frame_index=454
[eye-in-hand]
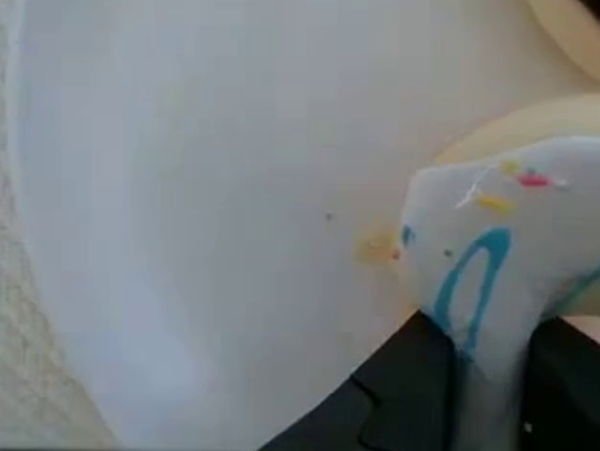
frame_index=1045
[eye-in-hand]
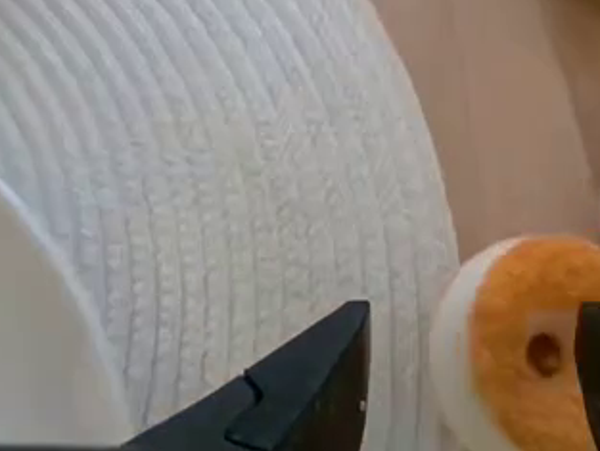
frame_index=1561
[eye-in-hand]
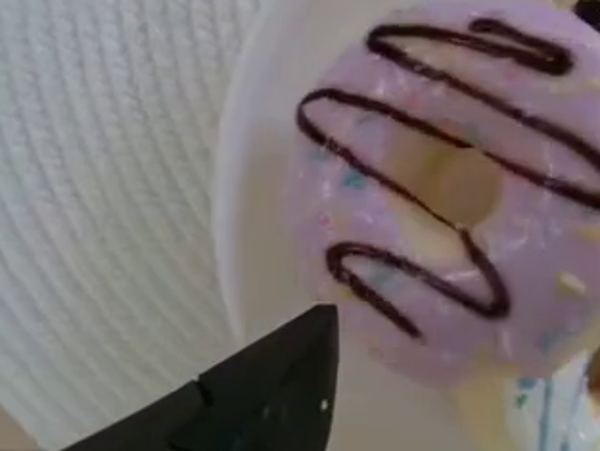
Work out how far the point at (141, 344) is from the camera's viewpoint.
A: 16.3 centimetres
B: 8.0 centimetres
A

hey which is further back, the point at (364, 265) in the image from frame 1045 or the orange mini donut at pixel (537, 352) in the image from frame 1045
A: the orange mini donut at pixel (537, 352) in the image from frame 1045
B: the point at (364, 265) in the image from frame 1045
B

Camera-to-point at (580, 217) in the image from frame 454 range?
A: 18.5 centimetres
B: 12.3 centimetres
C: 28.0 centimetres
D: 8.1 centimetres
D

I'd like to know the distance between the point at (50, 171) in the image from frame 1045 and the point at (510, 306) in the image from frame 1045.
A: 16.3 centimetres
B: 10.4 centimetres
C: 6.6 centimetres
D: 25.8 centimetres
B

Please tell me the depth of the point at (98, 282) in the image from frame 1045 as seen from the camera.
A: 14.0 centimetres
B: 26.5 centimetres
A

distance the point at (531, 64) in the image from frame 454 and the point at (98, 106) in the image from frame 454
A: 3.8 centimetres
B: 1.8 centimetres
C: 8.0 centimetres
C

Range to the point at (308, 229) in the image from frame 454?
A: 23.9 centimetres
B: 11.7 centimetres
B

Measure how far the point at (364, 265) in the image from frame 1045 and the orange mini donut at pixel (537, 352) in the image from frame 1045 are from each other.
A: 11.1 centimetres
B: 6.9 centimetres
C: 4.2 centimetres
C

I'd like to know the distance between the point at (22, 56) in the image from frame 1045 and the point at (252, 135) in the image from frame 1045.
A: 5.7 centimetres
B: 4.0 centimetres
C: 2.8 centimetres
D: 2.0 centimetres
A

